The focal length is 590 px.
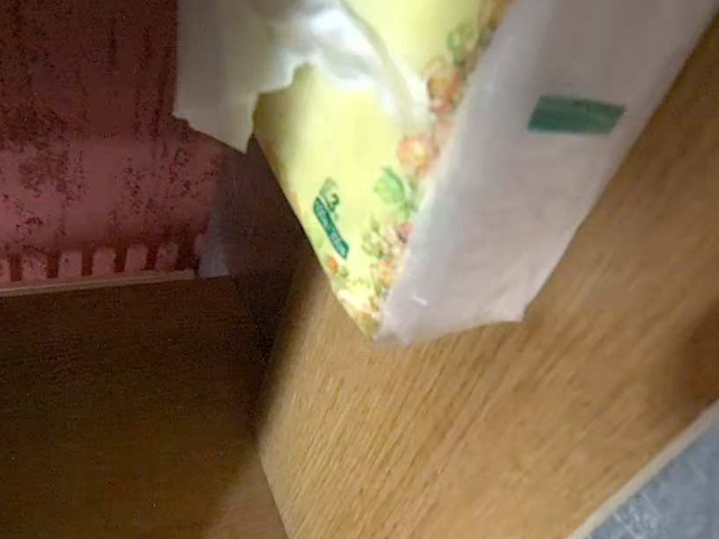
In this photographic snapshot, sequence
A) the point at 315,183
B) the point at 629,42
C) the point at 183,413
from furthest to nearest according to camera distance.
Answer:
the point at 183,413, the point at 315,183, the point at 629,42

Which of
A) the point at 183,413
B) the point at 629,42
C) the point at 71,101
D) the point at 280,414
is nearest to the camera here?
the point at 629,42

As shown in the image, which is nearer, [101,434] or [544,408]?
[544,408]

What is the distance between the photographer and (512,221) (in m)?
0.114

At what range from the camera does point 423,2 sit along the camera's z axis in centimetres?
9.4

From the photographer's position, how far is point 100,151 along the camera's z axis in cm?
43.0

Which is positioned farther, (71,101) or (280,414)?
(71,101)

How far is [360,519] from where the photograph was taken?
9.08 inches

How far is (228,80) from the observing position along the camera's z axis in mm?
126

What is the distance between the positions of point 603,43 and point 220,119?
3.07 inches

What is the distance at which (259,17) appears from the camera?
11.7 centimetres

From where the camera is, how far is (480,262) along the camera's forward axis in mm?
118

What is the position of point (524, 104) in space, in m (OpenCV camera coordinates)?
(0.027, -0.025, 0.095)

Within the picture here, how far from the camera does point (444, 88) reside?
94 millimetres

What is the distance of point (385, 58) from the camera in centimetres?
10.0

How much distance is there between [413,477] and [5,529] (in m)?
0.191

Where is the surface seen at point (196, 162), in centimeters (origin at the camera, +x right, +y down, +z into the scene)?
(-12.3, -7.5, 46.8)

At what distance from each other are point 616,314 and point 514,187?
0.037 meters

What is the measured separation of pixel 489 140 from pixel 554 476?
84mm

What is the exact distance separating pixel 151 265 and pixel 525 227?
1.532ft

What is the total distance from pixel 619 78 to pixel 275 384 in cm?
23.2

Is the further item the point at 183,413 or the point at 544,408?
the point at 183,413

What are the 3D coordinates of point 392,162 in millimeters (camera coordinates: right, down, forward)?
(6, -17, 106)
